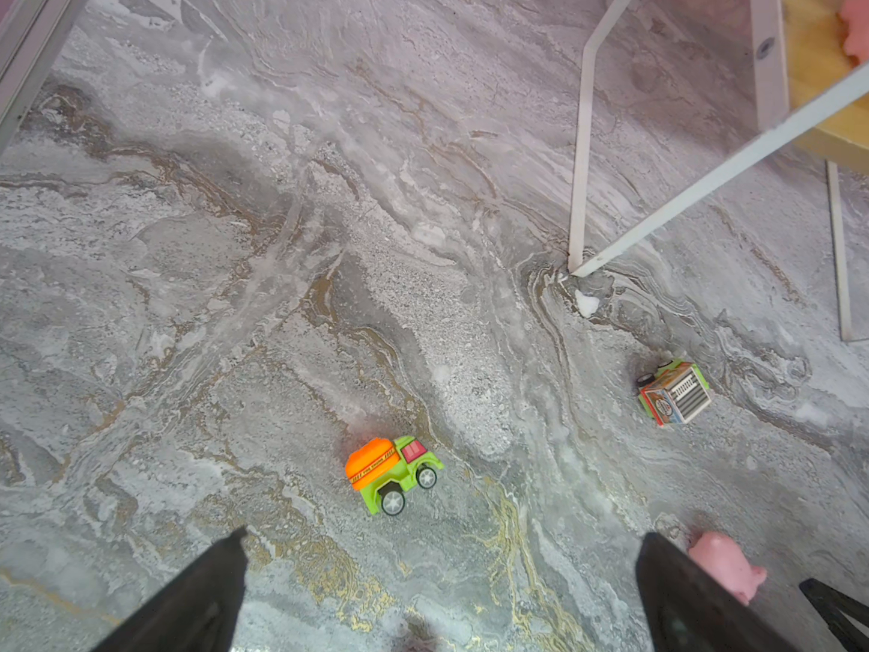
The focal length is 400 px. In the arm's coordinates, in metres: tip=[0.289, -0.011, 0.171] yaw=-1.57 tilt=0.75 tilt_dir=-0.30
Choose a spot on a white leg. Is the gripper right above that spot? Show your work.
White leg: pixel (836, 95)
Where the gripper would land: (376, 483)
Error right in the picture ~ 0.139 m
Error up in the picture ~ 0.135 m
Picture right, in the arm's axes = (cos(yaw), sin(yaw)) = (cos(-1.57), sin(-1.57)) = (0.001, -1.000)
Picture up, in the arm's axes = (-sin(yaw), cos(yaw)) = (1.000, 0.001)
Move = error right * picture right + error up * picture up = 0.139 * (0.001, -1.000) + 0.135 * (1.000, 0.001) = (0.135, -0.139) m
Target = tip + move = (0.289, -0.011) + (0.135, -0.139) = (0.424, -0.150) m
Length of the move = sqrt(0.135**2 + (-0.139)**2) = 0.194 m
Lined up (within 0.02 m)? 0.194 >= 0.02, so no
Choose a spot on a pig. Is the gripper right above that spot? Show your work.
Pig: pixel (716, 550)
Where the gripper would land: (376, 483)
Error right in the picture ~ 0.243 m
Error up in the picture ~ -0.051 m
Picture right, in the arm's axes = (cos(yaw), sin(yaw)) = (cos(-1.57), sin(-1.57)) = (0.001, -1.000)
Picture up, in the arm's axes = (-sin(yaw), cos(yaw)) = (1.000, 0.001)
Move = error right * picture right + error up * picture up = 0.243 * (0.001, -1.000) + (-0.051) * (1.000, 0.001) = (-0.051, -0.243) m
Target = tip + move = (0.289, -0.011) + (-0.051, -0.243) = (0.238, -0.254) m
Length of the move = sqrt((-0.051)**2 + (-0.243)**2) = 0.248 m
Lined up (within 0.02 m)? 0.248 >= 0.02, so no
